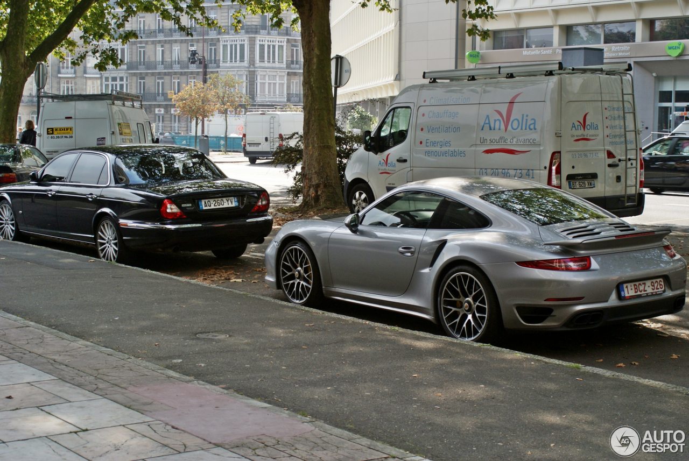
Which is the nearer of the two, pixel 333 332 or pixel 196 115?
pixel 333 332

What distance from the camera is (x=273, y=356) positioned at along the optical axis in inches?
252

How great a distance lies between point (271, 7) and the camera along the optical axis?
83.6 ft

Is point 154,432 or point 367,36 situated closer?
point 154,432

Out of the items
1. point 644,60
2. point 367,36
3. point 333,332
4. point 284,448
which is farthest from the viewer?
point 367,36

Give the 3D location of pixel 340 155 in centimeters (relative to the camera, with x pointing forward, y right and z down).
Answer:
(1983, -9, -168)

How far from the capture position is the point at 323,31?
17.5 metres

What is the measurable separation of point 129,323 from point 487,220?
313 centimetres

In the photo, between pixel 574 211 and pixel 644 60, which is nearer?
pixel 574 211

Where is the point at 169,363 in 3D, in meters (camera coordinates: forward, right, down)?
(6.24, -1.23, 0.94)

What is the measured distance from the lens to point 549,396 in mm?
5312

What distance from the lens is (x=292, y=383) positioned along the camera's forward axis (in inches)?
225

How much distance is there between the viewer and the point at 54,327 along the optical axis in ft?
24.1

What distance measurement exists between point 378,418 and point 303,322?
106 inches

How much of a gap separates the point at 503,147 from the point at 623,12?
102 feet

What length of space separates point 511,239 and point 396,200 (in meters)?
1.54

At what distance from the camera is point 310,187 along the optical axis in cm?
1784

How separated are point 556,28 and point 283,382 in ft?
134

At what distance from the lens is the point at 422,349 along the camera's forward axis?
21.5 feet

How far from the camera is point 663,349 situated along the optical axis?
701cm

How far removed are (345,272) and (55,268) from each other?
4.03 m

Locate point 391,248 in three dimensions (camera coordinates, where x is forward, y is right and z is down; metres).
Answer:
(7.77, 0.41, 0.16)

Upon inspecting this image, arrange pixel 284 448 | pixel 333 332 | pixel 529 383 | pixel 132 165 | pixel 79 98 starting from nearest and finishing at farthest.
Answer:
pixel 284 448 < pixel 529 383 < pixel 333 332 < pixel 132 165 < pixel 79 98
